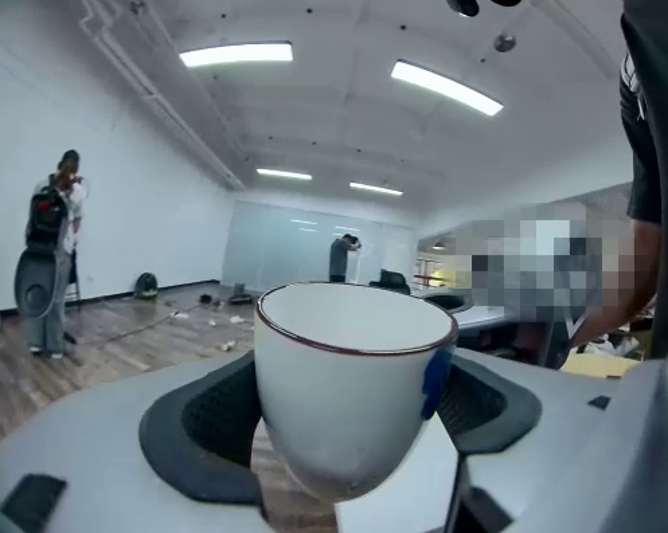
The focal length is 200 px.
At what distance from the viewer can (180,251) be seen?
399.1cm

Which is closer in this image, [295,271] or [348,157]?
[348,157]

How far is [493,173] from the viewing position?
2.864 meters

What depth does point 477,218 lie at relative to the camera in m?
3.358

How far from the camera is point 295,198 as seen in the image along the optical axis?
5761 mm

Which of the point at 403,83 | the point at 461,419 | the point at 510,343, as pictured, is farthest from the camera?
the point at 403,83

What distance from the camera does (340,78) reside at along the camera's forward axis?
8.257 feet

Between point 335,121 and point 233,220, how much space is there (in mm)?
3948

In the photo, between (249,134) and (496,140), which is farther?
(249,134)

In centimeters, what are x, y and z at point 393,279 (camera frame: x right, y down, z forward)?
(66.1, 15.6, 221.5)

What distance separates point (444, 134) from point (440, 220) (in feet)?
7.155

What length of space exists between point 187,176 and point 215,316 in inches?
120.18

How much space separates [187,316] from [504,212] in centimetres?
526.9

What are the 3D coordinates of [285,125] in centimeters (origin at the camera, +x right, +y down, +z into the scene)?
(-117.5, -321.7, 402.6)

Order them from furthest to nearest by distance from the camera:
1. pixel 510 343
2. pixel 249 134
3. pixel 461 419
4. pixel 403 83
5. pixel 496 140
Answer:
pixel 249 134 > pixel 496 140 > pixel 403 83 > pixel 510 343 > pixel 461 419

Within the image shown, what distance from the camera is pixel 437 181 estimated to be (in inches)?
194.32

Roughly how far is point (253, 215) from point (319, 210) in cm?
193.8

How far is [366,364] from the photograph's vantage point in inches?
1.92

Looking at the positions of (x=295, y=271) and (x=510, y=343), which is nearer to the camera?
(x=510, y=343)

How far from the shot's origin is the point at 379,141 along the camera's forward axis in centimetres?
410.8

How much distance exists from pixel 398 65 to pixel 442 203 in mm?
4030

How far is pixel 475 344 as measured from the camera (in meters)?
0.107

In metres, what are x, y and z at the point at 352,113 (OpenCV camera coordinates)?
(0.317, -3.003, 3.348)
